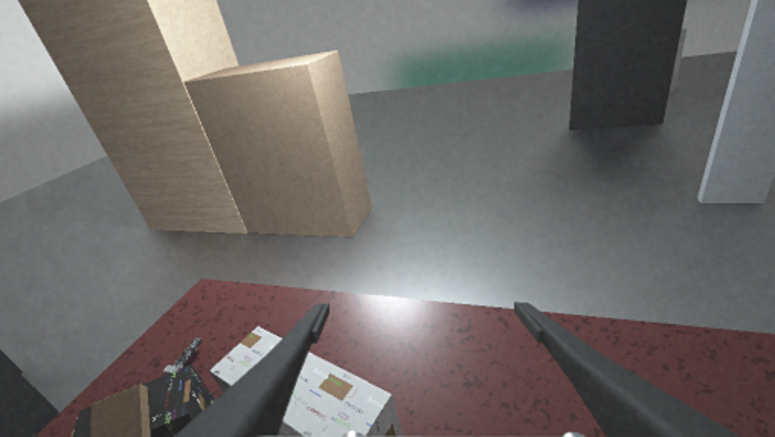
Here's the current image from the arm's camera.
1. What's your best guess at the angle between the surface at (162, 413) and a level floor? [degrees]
0
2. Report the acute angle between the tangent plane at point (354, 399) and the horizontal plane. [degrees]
0
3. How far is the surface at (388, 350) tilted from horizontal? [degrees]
0
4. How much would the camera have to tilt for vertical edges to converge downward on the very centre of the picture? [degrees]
60
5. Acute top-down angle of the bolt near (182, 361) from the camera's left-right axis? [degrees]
77
